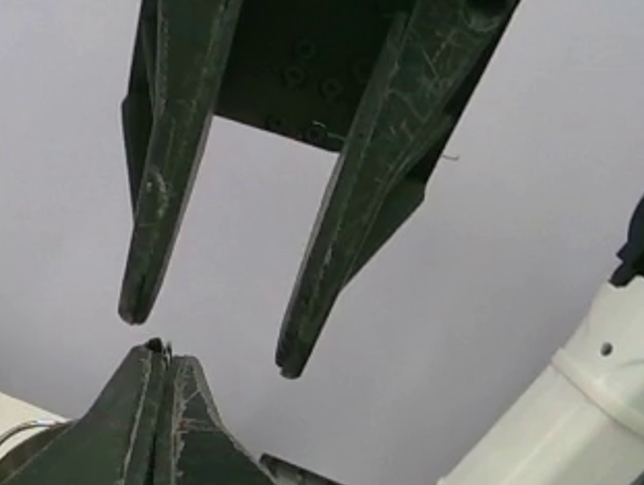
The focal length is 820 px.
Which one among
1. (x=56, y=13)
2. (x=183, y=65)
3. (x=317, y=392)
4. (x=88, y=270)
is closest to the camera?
(x=183, y=65)

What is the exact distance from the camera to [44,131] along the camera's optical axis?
645mm

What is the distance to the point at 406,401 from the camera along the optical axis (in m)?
0.743

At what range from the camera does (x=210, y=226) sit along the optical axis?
68.0 centimetres

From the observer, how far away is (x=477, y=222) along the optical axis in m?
0.692

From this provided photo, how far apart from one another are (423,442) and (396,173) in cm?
62.9

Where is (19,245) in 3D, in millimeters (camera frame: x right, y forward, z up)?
(-259, 672, -2)

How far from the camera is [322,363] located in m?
0.726

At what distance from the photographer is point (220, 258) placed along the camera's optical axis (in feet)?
2.260

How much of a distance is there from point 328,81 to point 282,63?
0.012 metres

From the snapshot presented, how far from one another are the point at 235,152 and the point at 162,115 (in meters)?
0.507

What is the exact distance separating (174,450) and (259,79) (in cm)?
12.8

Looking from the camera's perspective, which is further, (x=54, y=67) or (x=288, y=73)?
(x=54, y=67)

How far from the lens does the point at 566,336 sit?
0.731 metres

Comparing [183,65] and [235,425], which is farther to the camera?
[235,425]

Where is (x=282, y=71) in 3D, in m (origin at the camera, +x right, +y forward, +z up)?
(-0.010, 0.201, 0.042)

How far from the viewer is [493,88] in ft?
2.152

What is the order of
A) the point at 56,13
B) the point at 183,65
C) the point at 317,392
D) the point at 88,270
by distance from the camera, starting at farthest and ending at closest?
the point at 317,392 > the point at 88,270 > the point at 56,13 > the point at 183,65

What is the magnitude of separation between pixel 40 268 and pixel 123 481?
2.087ft

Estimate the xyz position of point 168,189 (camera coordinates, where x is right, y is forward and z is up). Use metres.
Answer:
(-0.030, 0.157, 0.010)

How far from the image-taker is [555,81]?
2.155 ft

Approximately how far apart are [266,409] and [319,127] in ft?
1.831
